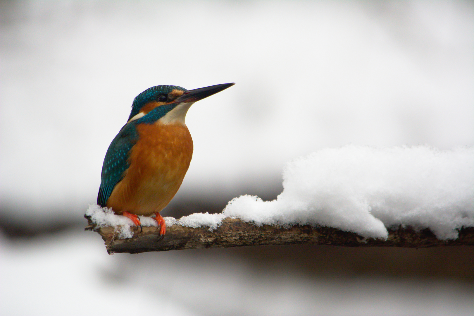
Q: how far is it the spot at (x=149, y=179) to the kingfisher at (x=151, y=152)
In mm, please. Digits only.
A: 22
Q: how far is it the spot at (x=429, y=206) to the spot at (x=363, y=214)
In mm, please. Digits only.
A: 48
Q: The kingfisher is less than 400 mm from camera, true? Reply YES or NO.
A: YES
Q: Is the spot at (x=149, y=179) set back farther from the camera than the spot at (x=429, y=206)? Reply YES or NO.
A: YES
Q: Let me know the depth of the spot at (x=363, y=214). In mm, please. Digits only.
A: 225
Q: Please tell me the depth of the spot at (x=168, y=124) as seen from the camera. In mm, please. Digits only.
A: 293
